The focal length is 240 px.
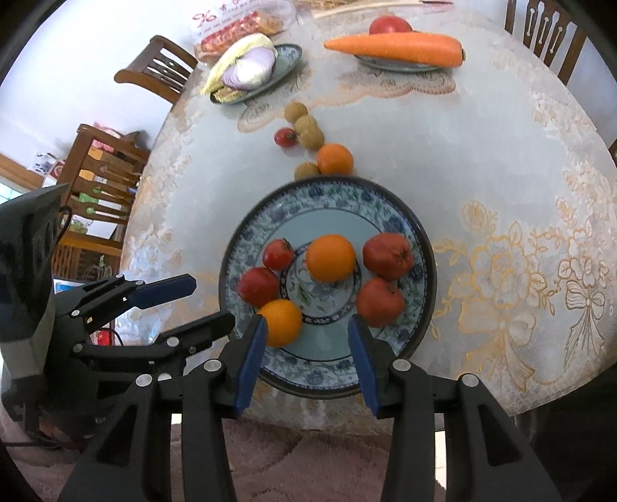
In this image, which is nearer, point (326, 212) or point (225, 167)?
point (326, 212)

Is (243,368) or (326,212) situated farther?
(326,212)

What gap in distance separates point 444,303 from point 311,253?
10.6cm

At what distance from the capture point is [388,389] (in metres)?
0.071

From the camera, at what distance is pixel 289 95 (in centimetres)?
27.1

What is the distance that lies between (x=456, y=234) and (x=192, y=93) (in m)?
0.590

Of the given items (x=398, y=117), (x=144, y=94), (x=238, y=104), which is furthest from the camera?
(x=144, y=94)

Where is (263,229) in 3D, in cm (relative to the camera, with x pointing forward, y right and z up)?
(21.3, -4.1, 2.7)

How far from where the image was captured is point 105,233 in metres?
1.349

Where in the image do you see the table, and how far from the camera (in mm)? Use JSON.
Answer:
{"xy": [501, 162], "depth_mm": 157}

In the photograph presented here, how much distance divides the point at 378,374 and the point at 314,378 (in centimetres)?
10.3

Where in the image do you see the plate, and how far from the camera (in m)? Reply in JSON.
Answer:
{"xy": [418, 232], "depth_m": 0.155}

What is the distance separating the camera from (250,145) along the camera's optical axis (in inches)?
10.52

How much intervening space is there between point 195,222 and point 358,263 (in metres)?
0.204

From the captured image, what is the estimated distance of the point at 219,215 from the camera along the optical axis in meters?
0.254

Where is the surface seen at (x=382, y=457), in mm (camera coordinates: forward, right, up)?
(137, 60, -161)

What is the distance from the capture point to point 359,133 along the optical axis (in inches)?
8.52

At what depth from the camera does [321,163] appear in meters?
0.194

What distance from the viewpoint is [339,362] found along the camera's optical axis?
0.164 meters
